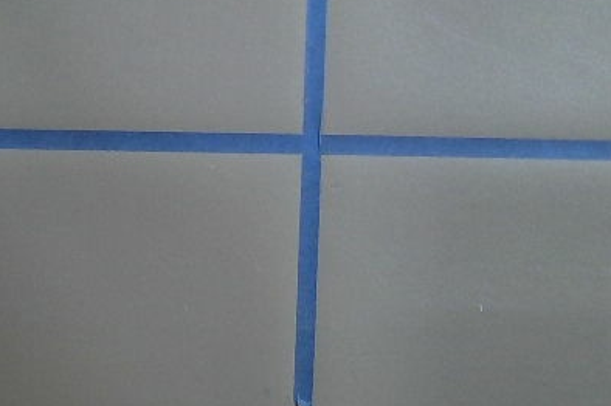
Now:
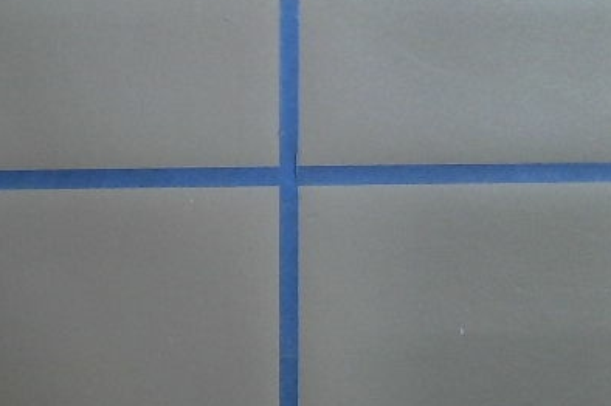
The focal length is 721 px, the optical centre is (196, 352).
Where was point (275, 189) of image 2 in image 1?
[298, 158]
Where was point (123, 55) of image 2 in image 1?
[146, 13]
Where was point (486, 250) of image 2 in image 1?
[509, 226]
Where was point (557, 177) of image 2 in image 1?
[584, 154]
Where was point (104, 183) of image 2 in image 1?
[123, 146]
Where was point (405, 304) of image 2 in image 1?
[425, 279]
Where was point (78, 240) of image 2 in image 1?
[94, 204]
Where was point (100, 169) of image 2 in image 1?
[119, 131]
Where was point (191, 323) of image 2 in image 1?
[207, 292]
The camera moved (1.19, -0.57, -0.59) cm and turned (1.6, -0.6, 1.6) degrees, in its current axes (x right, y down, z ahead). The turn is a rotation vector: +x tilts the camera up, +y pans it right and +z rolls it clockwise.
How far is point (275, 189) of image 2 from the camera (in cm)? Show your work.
Match in image 1: (298, 158)
Lens distortion: small
Corrected for the turn = (298, 158) rotated by (-1.6, 0.6, -1.6) degrees = (300, 176)
Parallax in x = 300 − 275 = 25 px
Pixels from centre = 300 − 196 = 104 px
Depth = (focal length × move right − pixels from centre × move ahead) ÷ parallax = (721 × 1.19 − 104 × (-0.59)) ÷ 25 = (857.99 − (-61.36)) ÷ 25 = 919.35 ÷ 25 = 36.8 cm
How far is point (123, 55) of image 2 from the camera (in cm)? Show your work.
Match in image 1: (146, 13)
Lens distortion: small
Corrected for the turn = (146, 13) rotated by (-1.6, 0.6, -1.6) degrees = (145, 39)
Parallax in x = 145 − 123 = 22 px
Pixels from centre = 145 − 196 = -51 px
Depth = (focal length × move right − pixels from centre × move ahead) ÷ parallax = (721 × 1.19 − (-51) × (-0.59)) ÷ 22 = (857.99 − 30.09) ÷ 22 = 827.9 ÷ 22 = 37.6 cm
